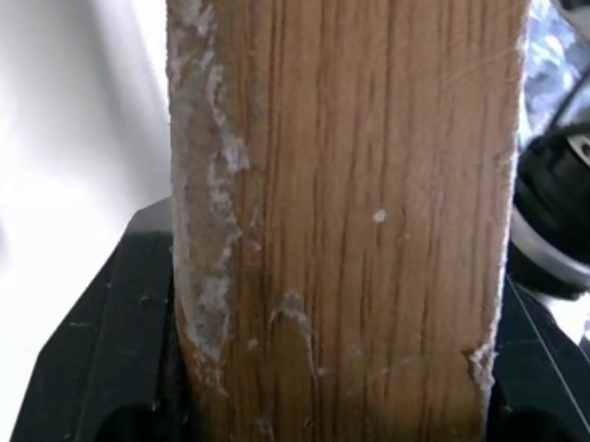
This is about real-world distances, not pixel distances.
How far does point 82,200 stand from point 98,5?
84 mm

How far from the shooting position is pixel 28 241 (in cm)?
17.0

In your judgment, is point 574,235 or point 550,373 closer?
point 550,373

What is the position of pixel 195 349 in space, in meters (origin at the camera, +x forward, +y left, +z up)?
(0.062, 0.010, -0.012)

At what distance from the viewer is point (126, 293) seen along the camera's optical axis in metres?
0.071

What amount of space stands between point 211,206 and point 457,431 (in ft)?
0.105

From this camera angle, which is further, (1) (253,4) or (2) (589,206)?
(2) (589,206)

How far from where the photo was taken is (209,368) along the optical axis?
0.062 metres

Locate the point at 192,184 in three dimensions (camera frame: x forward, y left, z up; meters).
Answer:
(0.058, 0.010, 0.003)

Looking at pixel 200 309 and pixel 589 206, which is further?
pixel 589 206

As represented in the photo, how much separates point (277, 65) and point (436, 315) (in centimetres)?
2.7

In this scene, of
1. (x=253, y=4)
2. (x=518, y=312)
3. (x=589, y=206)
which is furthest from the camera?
(x=589, y=206)

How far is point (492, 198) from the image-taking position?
2.38 inches

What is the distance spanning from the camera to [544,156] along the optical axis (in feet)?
0.998

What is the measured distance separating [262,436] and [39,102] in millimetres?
157

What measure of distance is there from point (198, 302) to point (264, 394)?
0.011 metres

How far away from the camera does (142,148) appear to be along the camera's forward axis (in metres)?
0.252

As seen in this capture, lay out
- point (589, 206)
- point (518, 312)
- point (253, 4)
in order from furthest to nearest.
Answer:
point (589, 206), point (518, 312), point (253, 4)

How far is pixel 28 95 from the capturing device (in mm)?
183

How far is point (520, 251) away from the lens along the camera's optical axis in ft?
1.032

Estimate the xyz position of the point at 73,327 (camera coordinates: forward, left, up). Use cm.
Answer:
(6.7, 2.4, -1.1)

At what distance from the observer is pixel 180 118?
5.7 centimetres
